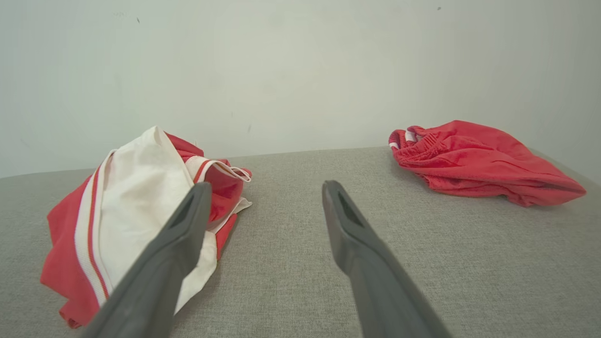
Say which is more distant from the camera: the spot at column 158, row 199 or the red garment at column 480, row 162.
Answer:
the red garment at column 480, row 162
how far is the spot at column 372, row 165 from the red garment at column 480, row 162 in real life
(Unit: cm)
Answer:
around 12.8 cm
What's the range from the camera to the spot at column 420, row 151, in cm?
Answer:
around 33.0 cm
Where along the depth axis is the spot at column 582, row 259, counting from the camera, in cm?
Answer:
around 23.4 cm
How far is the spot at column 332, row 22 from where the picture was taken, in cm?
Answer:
around 54.5 cm
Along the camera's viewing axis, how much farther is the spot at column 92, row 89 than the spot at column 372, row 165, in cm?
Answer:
around 18.5 cm
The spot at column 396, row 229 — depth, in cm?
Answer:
around 27.2 cm
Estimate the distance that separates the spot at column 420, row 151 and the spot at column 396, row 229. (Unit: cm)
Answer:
around 10.7 cm
